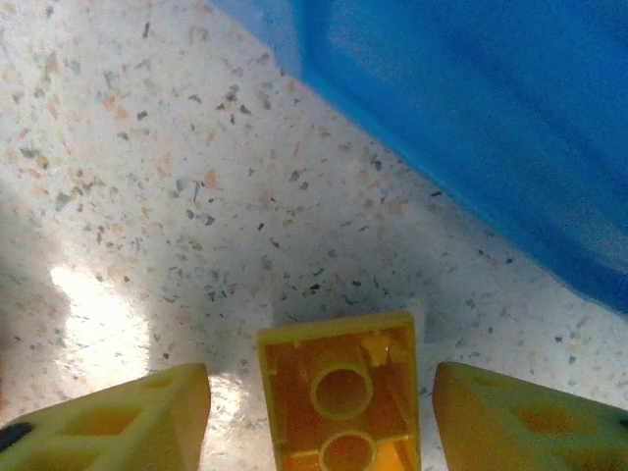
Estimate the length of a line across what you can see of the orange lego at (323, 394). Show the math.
True size ≈ 3.2 cm
Edge pixels: (266, 397), (416, 390)
Size in pixels = √((416 − 266)² + (397 − 390)²) = 150 px
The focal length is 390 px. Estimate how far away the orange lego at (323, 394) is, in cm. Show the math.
Distance = focal length × true size ÷ size in pixels = 390 × 3.2 ÷ 150 = 8.3 cm
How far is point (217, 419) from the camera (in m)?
0.104
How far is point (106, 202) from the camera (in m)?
0.088
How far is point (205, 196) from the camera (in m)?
0.090
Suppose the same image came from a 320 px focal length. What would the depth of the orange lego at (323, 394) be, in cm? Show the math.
Distance = focal length × true size ÷ size in pixels = 320 × 3.2 ÷ 150 = 6.8 cm
